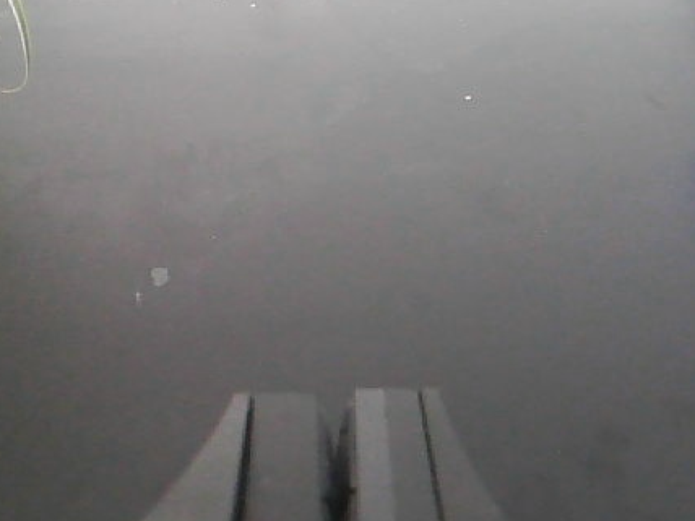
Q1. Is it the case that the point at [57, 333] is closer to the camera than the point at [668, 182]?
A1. yep

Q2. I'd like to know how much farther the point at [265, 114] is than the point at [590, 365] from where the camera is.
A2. Behind the point at [590, 365], at a greater camera distance, sits the point at [265, 114], by 19.8cm.

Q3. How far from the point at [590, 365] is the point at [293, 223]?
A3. The Euclidean distance from the point at [293, 223] to the point at [590, 365] measures 16.7cm.

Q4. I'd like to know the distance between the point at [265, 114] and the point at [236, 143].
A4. In the real scene, the point at [265, 114] and the point at [236, 143] are separated by 4.5cm, point to point.

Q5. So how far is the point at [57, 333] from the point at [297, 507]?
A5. Straight-line distance, the point at [57, 333] to the point at [297, 507]: 27.7cm.

